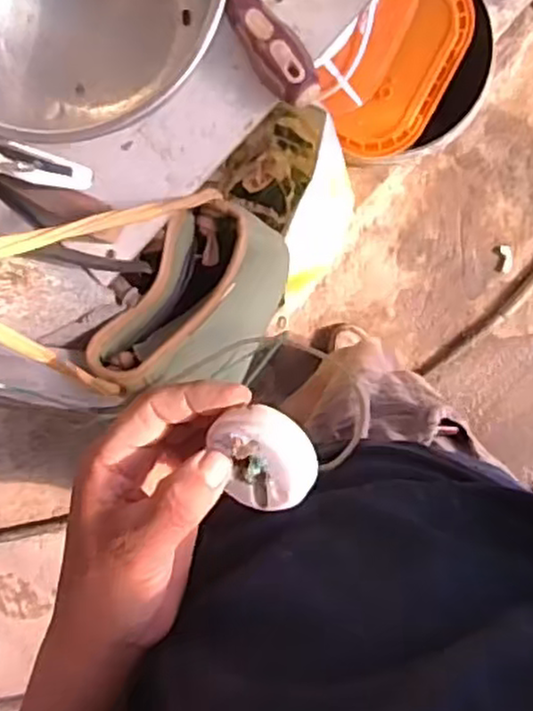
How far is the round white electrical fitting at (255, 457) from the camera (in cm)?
34.1
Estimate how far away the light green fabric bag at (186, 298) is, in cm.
58.1
